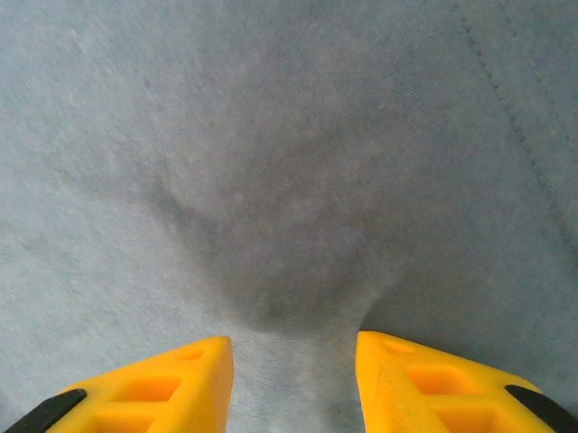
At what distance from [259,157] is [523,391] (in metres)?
0.07

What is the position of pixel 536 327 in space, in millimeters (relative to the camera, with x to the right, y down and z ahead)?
(56, 25, 79)

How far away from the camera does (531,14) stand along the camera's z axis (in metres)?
0.07

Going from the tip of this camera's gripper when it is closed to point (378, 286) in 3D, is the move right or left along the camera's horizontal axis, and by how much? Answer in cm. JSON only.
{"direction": "right", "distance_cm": 2.2}

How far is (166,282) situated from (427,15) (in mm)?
103

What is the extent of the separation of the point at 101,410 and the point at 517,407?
2.70 inches

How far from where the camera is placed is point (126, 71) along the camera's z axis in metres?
0.10

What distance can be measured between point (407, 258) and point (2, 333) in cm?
17.9

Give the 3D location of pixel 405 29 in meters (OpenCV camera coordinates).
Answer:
(0.025, -0.040, 0.075)

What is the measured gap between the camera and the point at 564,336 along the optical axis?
78 mm

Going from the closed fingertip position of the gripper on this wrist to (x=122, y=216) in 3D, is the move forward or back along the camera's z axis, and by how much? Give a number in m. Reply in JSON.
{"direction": "forward", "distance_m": 0.022}

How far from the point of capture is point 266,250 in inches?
3.91

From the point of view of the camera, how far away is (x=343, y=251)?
3.60 inches

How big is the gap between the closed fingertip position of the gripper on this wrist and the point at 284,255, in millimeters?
25

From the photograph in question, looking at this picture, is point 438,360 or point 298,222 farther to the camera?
point 298,222

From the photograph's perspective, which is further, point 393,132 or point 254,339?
point 254,339

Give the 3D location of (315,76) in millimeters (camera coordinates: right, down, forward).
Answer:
(6, -34, 84)

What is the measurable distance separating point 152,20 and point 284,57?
4.1 centimetres

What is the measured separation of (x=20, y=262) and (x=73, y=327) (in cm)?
3.4

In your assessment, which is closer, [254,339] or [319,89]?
[319,89]

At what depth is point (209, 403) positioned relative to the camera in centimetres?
7.2

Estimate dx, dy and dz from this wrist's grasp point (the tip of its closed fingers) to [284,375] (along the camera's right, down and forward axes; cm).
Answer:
(-0.3, 1.3, 1.4)

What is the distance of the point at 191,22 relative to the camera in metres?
0.09

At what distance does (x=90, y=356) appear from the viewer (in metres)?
0.14

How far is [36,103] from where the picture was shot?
118 millimetres
